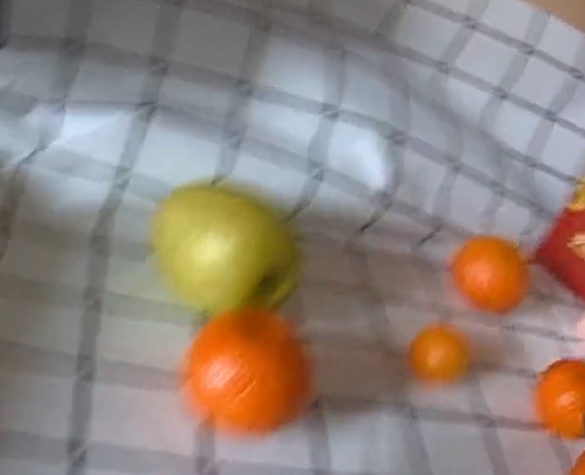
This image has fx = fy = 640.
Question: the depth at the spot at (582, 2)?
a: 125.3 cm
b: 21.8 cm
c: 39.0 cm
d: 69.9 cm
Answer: c

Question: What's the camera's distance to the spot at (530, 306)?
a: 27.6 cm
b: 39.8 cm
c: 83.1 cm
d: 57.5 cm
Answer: b

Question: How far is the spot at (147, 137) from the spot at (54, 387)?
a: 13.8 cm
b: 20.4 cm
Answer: a

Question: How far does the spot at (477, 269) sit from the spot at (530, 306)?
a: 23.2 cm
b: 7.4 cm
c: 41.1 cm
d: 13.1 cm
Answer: b

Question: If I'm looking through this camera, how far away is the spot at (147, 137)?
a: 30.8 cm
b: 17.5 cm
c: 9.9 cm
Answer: a

